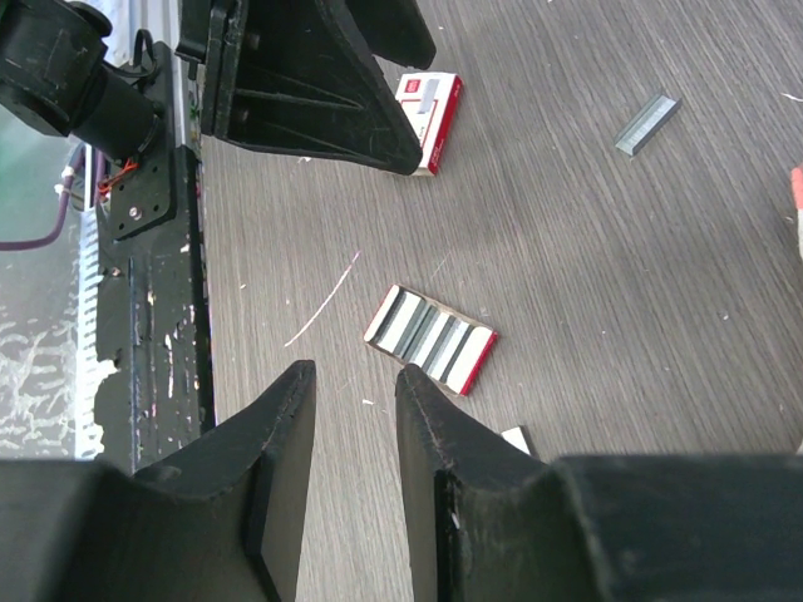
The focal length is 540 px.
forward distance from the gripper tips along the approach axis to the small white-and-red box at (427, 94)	0.25 m.
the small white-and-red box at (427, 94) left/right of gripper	Right.
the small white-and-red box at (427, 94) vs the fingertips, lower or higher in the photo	Higher.
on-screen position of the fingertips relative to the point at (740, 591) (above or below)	Above.
